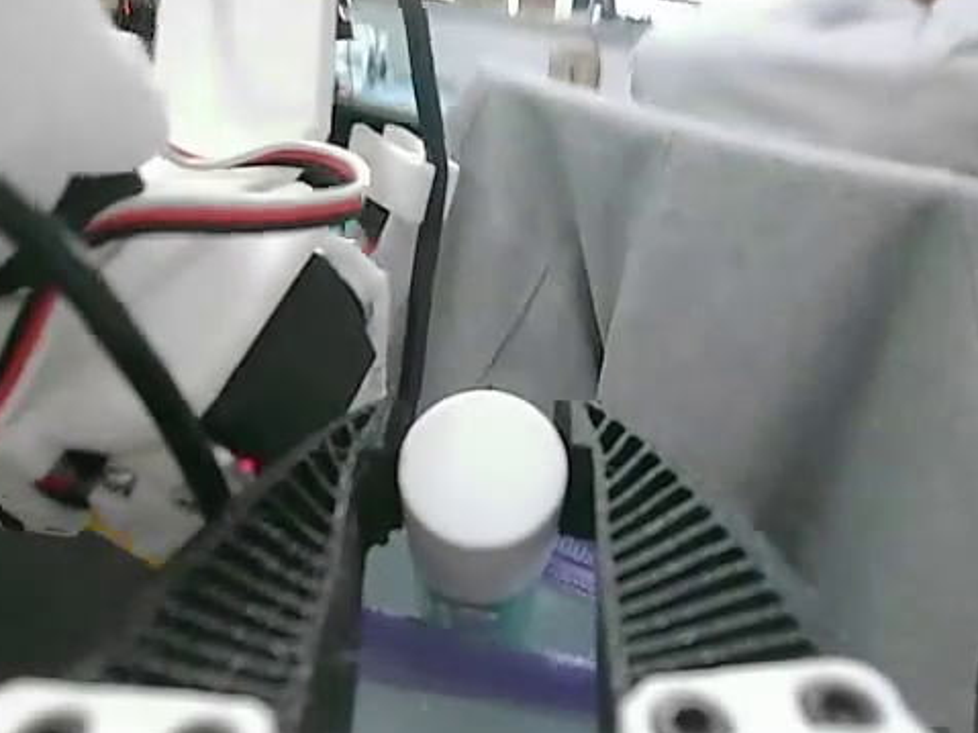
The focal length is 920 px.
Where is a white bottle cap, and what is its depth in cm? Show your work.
Position in the image: (480, 464)
Opposite edges: (403, 497), (562, 497)
Span in pixels = 562 − 403 = 159 px
Actual span ≈ 2.0 cm
Depth = focal length × actual span / span in pixels = 920 × 2.0 / 159 = 11.6 cm
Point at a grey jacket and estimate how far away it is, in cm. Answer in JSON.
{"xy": [848, 339], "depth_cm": 52.4}
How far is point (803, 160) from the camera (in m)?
0.506
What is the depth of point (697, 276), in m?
0.532
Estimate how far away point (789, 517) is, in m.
0.565
